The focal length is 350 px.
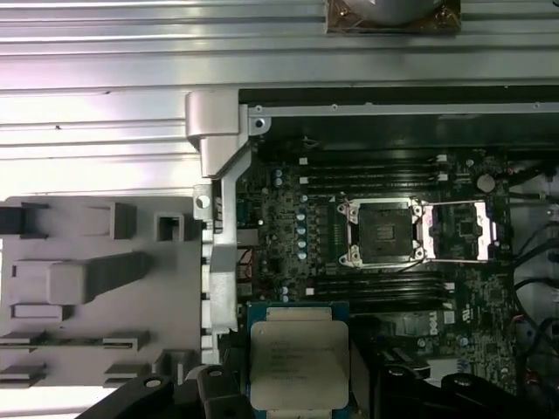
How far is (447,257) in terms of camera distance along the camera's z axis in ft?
1.244

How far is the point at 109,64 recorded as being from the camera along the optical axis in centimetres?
39.3

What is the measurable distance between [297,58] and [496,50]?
0.239m

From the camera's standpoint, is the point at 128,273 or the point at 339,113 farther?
the point at 128,273

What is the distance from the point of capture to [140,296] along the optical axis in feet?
1.243

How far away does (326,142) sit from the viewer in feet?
1.179

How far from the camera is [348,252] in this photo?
374 mm

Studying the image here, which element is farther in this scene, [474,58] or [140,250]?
[474,58]

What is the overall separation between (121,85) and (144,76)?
0.091 feet

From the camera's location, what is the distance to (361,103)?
0.229 meters

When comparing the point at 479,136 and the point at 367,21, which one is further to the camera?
the point at 367,21

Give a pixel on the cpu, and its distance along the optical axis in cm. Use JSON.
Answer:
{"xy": [299, 361], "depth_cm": 14.8}

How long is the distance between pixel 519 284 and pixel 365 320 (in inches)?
7.12

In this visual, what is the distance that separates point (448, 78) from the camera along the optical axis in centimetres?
40.6

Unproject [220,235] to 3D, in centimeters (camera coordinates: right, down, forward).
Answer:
(-3.9, 1.4, 23.7)

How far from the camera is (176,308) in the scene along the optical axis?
1.247ft

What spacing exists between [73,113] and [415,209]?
1.301 feet

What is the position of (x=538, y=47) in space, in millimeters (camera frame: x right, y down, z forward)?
(310, -199, 408)
